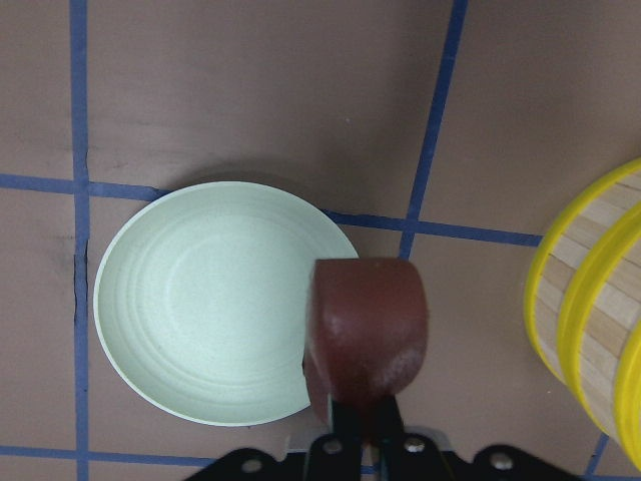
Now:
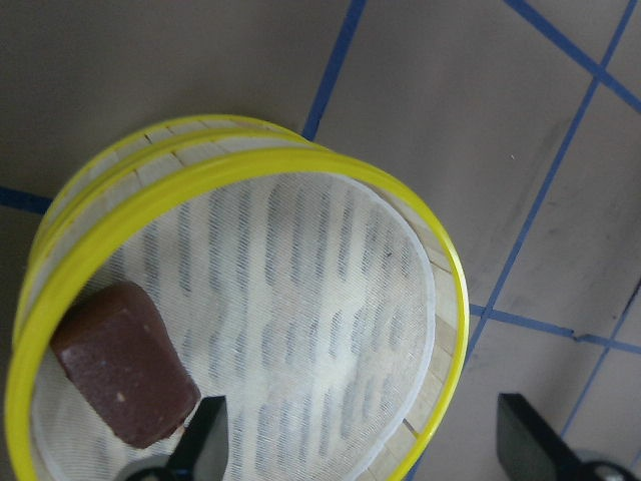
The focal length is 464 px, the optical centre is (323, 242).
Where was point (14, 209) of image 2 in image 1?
[512, 249]
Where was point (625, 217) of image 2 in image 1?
out of view
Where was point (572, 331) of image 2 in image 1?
out of view
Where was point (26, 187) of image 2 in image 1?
[520, 234]
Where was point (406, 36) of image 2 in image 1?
out of view
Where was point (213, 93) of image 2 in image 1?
out of view
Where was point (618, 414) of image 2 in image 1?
out of view
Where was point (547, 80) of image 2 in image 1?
out of view
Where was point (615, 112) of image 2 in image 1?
out of view
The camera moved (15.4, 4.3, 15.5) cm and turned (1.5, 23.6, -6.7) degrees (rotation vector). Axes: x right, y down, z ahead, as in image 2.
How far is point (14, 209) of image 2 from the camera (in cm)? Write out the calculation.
Match in image 1: (512, 249)
Lens distortion: small
Corrected for the turn = (512, 249) rotated by (-1.5, -23.6, 6.7) degrees = (309, 270)
Parallax in x = 309 − 14 = 295 px
Pixels from centre = 309 − 323 = -14 px
Depth = (focal length × move right − pixels from centre × move ahead) / parallax = (464 × 15.4 − (-14) × 15.5) / 295 = (7145.6 − (-217)) / 295 = 7362.6 / 295 = 25.0 cm
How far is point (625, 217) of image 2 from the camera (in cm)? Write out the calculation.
Match in image 1: out of view, so can't triangulate
Estimated depth ≈ 50.0 cm
